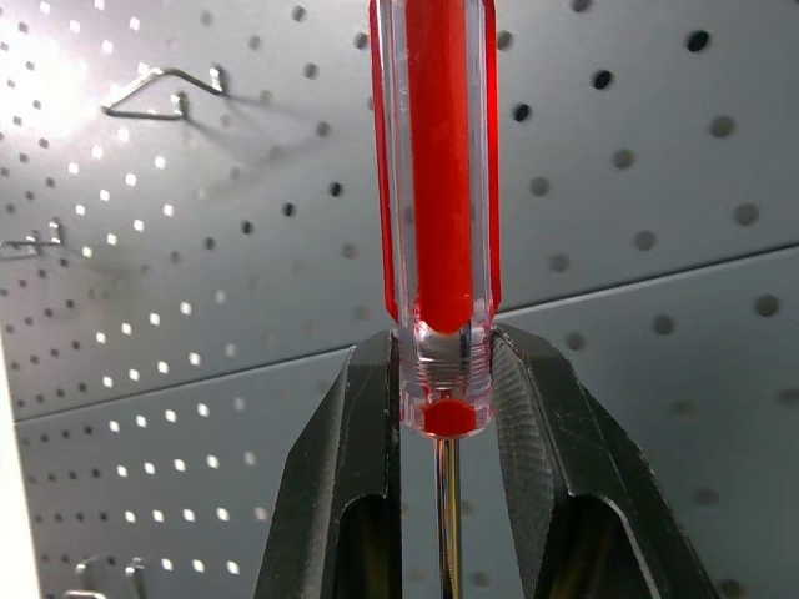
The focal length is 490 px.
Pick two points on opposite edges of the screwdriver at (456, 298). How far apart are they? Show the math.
Physical size ~ 2.3 cm
Endpoints: (385, 300), (500, 297)
Apparent size = sqrt((500 - 385)**2 + (300 - 297)**2) = 115 px
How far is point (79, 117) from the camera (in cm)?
25.8
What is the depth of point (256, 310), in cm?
22.1
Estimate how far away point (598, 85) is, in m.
0.157
